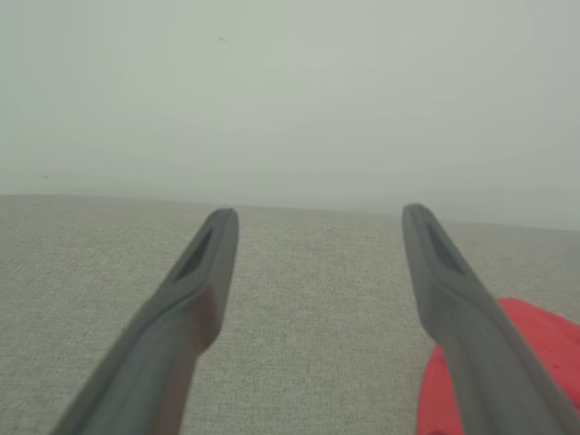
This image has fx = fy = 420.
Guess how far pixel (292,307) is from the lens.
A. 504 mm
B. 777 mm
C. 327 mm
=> C. 327 mm
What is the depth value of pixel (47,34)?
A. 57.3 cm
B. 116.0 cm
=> A. 57.3 cm
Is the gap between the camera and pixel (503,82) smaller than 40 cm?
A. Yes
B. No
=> B. No
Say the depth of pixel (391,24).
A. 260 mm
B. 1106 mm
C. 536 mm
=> C. 536 mm
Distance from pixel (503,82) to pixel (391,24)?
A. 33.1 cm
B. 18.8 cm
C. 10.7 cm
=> B. 18.8 cm
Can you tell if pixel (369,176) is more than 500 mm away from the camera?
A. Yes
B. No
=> A. Yes
